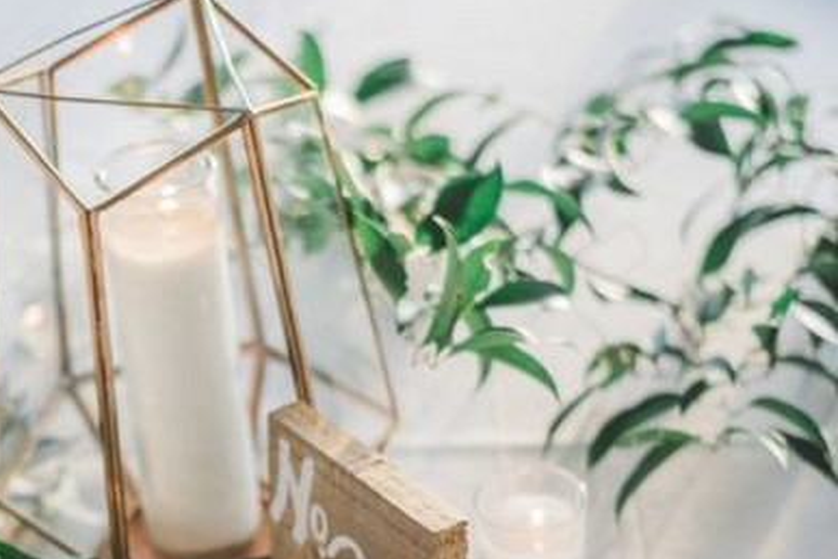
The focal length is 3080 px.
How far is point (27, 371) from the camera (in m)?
1.373
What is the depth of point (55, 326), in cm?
137.3
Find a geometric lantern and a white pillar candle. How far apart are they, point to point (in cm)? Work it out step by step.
Geometric lantern: at (163, 289), depth: about 124.0 cm
White pillar candle: at (180, 365), depth: about 125.9 cm
Gap in the image plane: about 3.1 cm
Depth gap = 125.9 - 124.0 = 1.9 cm
Total distance = sqrt(gap in the image plane^2 + depth gap^2) = sqrt(3.1^2 + 1.9^2) = 3.6 cm
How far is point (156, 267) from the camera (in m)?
1.235
